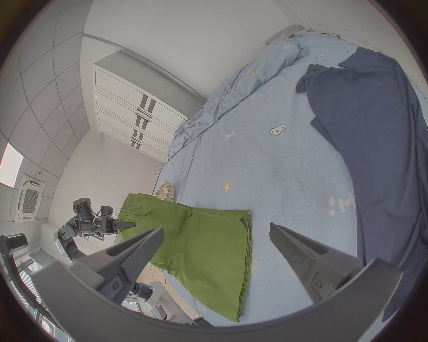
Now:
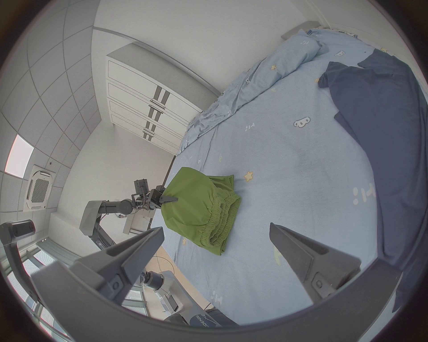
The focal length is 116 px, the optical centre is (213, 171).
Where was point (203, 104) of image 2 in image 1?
[189, 112]
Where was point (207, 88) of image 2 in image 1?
[193, 95]
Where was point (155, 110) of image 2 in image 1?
[142, 118]
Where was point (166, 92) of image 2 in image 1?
[152, 100]
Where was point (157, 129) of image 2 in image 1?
[145, 138]
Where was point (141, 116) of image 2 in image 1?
[128, 124]
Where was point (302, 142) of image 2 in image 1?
[277, 150]
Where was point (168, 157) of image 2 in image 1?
[157, 165]
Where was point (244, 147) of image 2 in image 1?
[223, 156]
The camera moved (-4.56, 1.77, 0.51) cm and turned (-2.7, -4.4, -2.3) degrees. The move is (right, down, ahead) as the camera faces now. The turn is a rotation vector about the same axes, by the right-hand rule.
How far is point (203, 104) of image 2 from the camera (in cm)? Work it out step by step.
Match in image 1: (189, 112)
Lens distortion: too large to triangulate
Estimated depth ≈ 139.6 cm
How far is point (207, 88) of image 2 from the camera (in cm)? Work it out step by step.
Match in image 1: (193, 95)
Lens distortion: too large to triangulate
Estimated depth ≈ 151.3 cm
